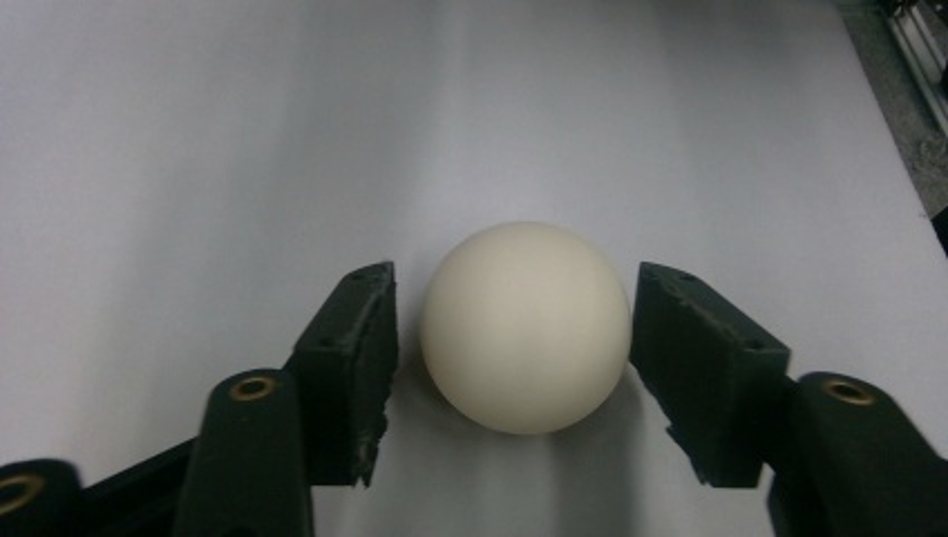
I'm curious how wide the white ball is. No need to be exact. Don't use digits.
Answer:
Three centimetres.
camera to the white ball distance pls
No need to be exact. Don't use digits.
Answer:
Eight centimetres.
